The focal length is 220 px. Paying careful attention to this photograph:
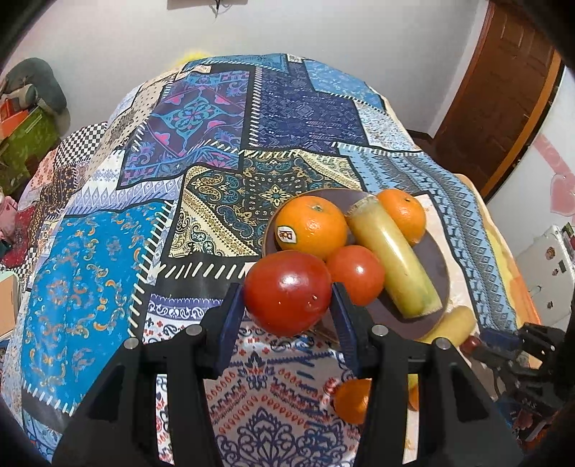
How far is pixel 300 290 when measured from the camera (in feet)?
0.331

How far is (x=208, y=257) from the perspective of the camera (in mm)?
185

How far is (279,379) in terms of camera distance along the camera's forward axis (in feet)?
0.427

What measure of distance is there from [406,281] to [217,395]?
16.3 cm

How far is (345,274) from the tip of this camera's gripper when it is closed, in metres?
0.043

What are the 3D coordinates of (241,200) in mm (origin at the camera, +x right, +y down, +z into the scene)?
(-51, -34, 238)

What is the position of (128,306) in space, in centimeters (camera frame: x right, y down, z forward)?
(-13.4, 6.3, 14.1)

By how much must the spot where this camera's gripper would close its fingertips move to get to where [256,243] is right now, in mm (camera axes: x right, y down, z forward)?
(-30, -24, 77)

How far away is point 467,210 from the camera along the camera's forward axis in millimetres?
241

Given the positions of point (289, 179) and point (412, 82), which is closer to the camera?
point (289, 179)

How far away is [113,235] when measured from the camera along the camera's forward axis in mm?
192

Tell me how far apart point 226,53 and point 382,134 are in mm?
1052

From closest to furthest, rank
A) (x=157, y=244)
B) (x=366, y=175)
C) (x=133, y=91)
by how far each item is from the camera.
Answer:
1. (x=157, y=244)
2. (x=366, y=175)
3. (x=133, y=91)

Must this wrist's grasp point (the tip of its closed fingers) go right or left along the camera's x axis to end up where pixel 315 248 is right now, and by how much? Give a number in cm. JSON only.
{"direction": "right", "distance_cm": 2.1}

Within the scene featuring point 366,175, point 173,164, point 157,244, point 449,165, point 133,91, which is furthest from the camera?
point 449,165

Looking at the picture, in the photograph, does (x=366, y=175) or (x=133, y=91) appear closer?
(x=366, y=175)

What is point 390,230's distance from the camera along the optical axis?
0.168 m

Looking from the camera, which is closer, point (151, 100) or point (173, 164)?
point (173, 164)

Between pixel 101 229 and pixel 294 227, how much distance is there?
0.227m

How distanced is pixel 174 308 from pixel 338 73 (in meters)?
0.605

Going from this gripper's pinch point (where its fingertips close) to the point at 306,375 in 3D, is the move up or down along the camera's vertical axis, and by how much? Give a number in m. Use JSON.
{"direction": "down", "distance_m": 0.068}

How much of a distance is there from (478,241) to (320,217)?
0.246m

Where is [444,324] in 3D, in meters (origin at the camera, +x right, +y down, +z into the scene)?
(0.135, 0.081, 0.144)

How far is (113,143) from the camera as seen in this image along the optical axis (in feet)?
1.037

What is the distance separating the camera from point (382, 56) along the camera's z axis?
41.93 inches

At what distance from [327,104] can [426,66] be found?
1685mm

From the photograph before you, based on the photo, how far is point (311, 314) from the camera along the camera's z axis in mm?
103
